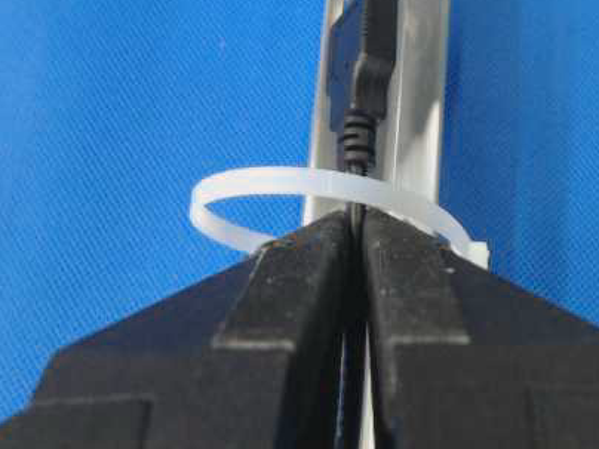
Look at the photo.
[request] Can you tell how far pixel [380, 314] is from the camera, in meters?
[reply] 0.105 m
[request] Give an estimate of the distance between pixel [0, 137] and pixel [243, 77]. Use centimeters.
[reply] 6.3 cm
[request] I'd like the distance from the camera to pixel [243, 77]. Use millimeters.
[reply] 255 mm
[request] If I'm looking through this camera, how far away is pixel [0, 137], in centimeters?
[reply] 24.9 cm
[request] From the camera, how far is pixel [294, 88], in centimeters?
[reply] 25.4 cm
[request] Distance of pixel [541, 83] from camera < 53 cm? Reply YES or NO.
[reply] YES
